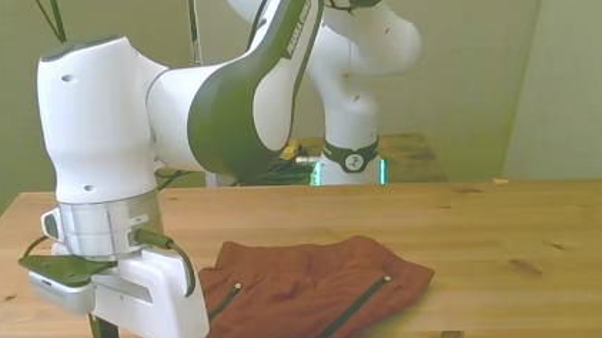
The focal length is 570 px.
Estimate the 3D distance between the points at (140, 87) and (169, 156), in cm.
6.8
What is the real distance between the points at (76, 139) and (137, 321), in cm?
16.2
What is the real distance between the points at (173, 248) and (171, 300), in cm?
4.1
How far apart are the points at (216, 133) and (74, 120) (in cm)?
11.0
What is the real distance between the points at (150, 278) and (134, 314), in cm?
5.4
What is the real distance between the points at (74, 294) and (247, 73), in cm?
28.2
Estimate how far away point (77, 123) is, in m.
0.440
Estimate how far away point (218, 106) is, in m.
0.457
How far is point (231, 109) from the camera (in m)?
0.458
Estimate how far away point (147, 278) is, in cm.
45.8
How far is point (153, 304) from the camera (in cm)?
46.4
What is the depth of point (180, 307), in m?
0.454
